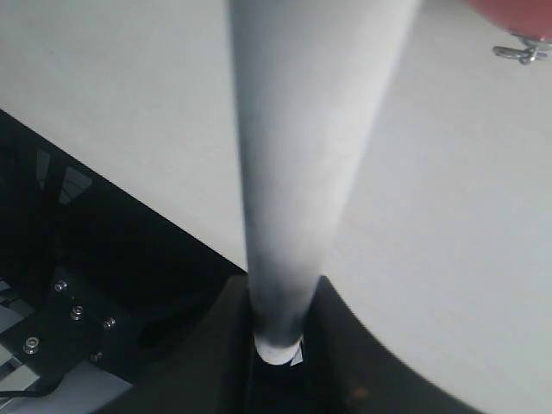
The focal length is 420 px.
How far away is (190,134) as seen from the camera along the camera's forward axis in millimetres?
296

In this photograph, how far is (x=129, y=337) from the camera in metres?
0.359

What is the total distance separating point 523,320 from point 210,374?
0.777 ft

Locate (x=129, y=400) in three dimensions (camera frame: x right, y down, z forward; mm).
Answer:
(-21, 31, 63)

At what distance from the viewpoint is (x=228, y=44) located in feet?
0.876

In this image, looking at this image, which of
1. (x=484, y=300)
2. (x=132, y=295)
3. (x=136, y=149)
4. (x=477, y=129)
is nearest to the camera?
(x=477, y=129)

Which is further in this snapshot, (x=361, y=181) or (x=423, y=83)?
(x=361, y=181)

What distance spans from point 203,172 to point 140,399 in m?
0.243

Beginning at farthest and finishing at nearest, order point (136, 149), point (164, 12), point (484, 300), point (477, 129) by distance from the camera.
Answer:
point (136, 149) → point (164, 12) → point (484, 300) → point (477, 129)

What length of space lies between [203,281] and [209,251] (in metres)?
0.028

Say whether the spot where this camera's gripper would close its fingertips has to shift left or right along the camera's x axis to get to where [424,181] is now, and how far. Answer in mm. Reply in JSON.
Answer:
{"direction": "right", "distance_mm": 85}

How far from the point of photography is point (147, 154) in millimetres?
314

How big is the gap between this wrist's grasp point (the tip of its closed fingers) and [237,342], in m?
0.037

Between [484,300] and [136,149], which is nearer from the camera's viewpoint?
[484,300]

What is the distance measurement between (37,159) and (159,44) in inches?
9.49

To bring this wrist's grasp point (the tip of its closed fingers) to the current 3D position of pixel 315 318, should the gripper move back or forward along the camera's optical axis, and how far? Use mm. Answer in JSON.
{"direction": "back", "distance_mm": 26}

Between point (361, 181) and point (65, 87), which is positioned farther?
point (65, 87)

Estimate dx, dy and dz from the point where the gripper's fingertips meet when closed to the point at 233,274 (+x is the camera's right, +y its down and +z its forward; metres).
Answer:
(-0.032, 0.029, 0.196)

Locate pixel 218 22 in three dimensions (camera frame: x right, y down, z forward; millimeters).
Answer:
(-35, -105, 266)

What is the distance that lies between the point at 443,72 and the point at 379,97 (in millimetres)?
35

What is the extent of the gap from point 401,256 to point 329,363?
0.653 ft

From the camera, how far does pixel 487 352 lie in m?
0.259

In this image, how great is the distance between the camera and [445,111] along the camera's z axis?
23.1 cm

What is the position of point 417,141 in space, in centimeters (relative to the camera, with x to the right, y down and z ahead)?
(8.1, -2.8, 24.1)

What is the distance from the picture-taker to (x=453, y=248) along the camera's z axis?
25.0cm

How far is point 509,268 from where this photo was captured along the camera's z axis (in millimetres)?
241

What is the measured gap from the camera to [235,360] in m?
0.078
